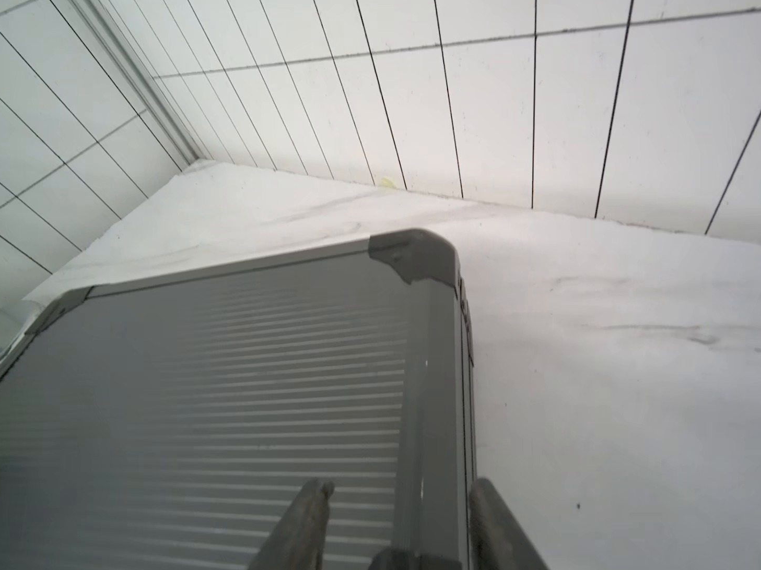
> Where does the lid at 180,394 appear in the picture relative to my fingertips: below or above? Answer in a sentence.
The lid at 180,394 appears above the fingertips in the picture.
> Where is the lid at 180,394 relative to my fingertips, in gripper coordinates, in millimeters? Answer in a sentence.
Move 125 millimetres to the left, 46 millimetres down and 90 millimetres forward.
